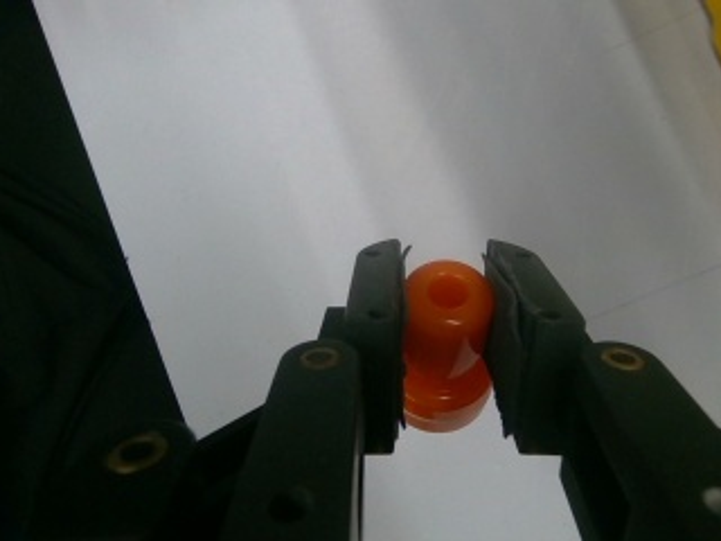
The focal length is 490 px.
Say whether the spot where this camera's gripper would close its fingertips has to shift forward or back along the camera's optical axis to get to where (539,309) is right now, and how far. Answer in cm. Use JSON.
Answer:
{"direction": "back", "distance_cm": 3.4}

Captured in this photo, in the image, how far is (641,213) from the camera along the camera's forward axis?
9.01 inches

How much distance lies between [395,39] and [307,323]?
6.17 inches

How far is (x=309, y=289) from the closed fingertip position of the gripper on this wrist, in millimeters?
155

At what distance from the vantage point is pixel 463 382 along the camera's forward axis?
10.7cm

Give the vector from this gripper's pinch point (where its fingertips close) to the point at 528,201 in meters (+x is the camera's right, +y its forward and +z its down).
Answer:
(0.066, 0.129, -0.041)

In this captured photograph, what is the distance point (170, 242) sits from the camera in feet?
0.907

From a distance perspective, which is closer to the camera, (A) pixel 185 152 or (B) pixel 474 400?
(B) pixel 474 400

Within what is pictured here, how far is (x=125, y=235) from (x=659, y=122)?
287 millimetres

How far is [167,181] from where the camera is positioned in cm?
27.8

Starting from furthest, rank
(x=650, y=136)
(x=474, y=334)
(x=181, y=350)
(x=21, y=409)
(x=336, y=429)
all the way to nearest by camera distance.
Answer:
(x=21, y=409) > (x=181, y=350) > (x=650, y=136) > (x=474, y=334) > (x=336, y=429)

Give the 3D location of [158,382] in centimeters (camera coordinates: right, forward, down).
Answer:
(-15.0, 38.2, 8.4)

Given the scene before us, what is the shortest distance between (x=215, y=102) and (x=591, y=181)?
0.204 metres

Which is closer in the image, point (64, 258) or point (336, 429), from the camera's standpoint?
point (336, 429)

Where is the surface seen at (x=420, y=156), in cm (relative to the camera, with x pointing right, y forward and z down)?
(3.1, 25.2, -5.9)

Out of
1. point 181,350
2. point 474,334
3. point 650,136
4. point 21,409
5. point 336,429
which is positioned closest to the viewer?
point 336,429

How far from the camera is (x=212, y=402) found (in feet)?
0.874

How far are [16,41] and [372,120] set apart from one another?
289 mm

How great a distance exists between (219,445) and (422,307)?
45 millimetres

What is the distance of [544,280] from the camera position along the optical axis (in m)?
0.088

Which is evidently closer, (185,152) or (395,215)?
(395,215)

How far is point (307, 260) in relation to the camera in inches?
10.26

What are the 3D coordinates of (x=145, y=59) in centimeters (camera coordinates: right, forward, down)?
(-12.0, 28.5, -11.8)

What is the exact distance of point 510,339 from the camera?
0.275 ft

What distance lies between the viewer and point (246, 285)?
267 millimetres

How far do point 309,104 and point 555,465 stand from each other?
0.223m

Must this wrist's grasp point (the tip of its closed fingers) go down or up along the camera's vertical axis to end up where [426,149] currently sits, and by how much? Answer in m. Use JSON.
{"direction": "up", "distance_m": 0.069}
